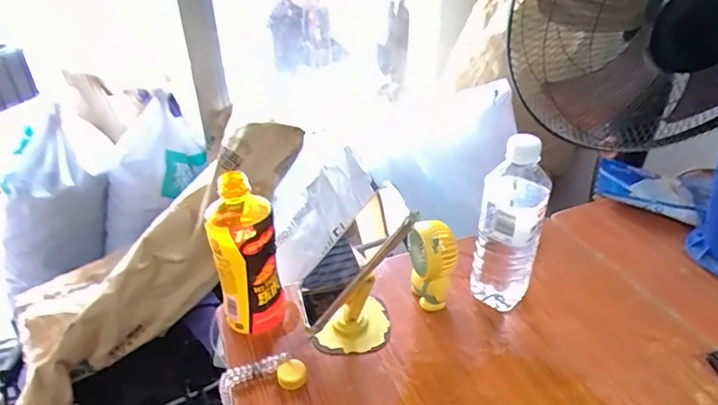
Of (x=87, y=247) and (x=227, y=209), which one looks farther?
(x=87, y=247)

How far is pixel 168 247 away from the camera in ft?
2.615

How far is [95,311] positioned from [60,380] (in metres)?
0.117

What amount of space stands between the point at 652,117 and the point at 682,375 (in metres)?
0.438

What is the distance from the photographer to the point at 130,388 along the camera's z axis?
0.839 metres

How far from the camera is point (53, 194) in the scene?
118.6 centimetres

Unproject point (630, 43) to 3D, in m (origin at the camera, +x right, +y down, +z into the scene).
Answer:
(0.368, -0.215, 0.656)

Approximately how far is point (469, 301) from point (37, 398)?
0.629 metres

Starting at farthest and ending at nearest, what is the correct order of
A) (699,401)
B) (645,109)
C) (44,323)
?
(44,323) → (645,109) → (699,401)

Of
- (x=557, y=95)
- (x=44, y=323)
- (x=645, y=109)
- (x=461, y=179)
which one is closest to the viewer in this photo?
(x=557, y=95)

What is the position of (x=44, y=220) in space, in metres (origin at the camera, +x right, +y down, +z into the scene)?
(-0.789, 0.045, 1.210)

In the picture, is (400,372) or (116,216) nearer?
(400,372)

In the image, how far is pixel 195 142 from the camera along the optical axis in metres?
1.185

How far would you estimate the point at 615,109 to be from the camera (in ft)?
2.410

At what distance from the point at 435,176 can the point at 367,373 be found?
665 millimetres

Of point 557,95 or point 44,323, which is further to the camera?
point 44,323

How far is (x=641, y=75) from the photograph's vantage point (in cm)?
69.1

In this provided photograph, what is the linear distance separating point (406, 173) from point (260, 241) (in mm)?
613

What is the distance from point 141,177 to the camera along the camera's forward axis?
3.876 ft

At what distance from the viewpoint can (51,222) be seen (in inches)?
47.80

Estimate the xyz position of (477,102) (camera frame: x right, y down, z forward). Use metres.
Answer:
(0.274, -0.230, 1.114)

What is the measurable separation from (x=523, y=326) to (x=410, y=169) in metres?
0.545

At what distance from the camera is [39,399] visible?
2.292 feet
